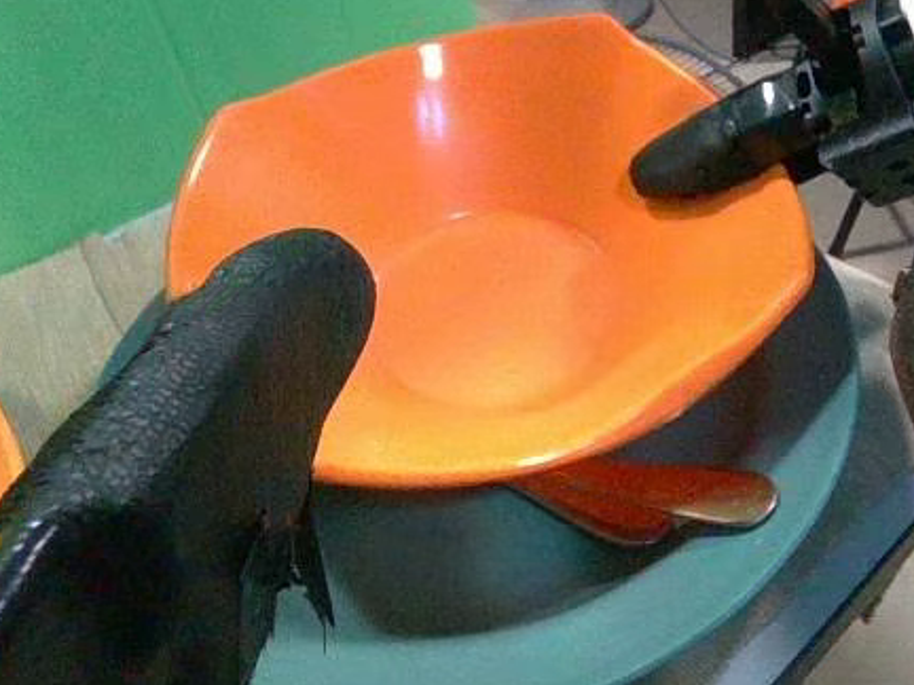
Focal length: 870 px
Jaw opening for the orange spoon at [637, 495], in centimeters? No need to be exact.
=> 2 cm, roughly.
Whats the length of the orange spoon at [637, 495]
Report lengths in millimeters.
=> Probably 66 mm.
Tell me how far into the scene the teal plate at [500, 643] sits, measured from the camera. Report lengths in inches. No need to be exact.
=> I'd say 8 in.
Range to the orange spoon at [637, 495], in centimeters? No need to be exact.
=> It's about 23 cm away.
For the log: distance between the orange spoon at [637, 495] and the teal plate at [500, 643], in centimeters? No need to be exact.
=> Looks like 5 cm.
